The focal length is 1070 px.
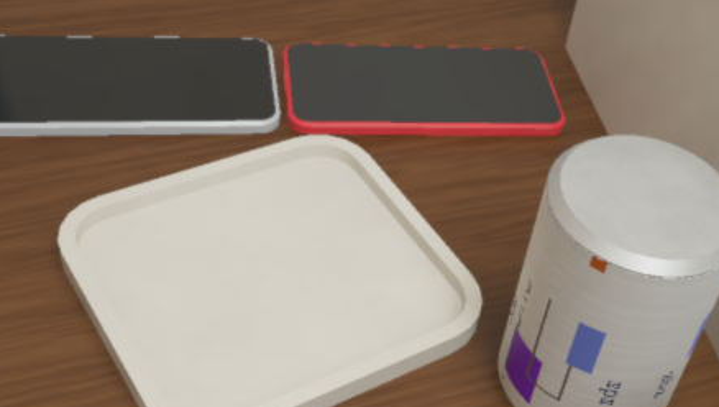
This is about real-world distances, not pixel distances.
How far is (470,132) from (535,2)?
0.15 metres

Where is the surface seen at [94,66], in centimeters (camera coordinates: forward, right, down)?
(57.1, -13.6, -7.1)

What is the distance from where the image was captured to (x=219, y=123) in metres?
0.55

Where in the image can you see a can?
[616,288]

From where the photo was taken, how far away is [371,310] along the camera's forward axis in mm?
471

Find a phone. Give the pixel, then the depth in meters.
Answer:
[115,86], 0.561 meters

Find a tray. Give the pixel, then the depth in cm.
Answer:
(265, 289), 47.6 cm

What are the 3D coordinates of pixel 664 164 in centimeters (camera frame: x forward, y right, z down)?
(39.3, 11.4, -1.4)

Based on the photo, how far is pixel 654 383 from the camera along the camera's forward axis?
401 mm

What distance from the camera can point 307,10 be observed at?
64.2 centimetres

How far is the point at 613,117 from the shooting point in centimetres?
57.5

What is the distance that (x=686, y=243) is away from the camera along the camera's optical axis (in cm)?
36.3

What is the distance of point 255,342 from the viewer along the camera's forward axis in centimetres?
45.4

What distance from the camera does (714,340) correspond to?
474 millimetres
